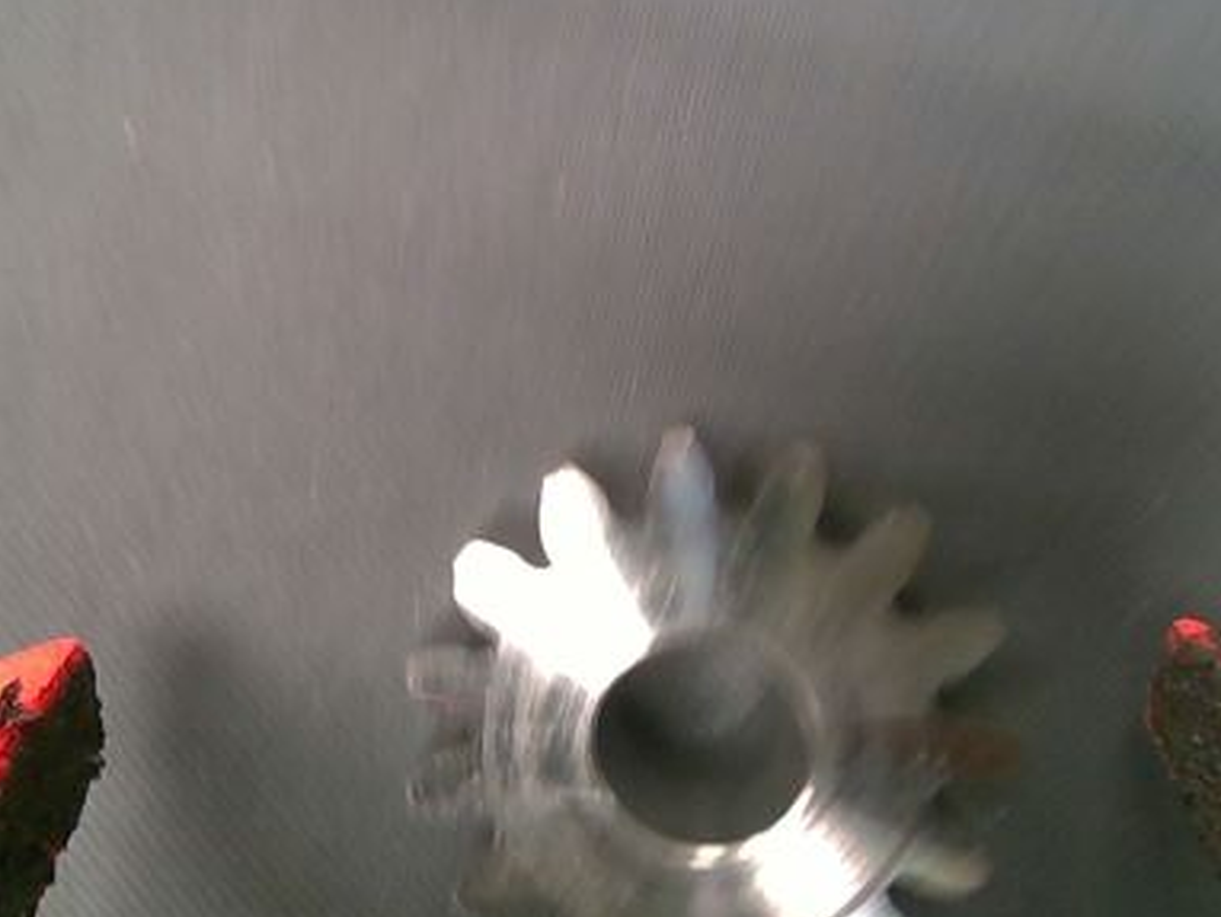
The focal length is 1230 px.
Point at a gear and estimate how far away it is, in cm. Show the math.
Pixel: (688, 752)
Opposite edges: (439, 722), (937, 749)
Size in pixels = √((937 - 439)² + (749 - 722)²) = 499 px
Real size ≈ 4.2 cm
Distance from the camera = focal length × real size / size in pixels = 1230 × 4.2 / 499 = 10.4 cm
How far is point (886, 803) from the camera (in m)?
0.090
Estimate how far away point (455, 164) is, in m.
0.110
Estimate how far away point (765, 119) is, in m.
0.110
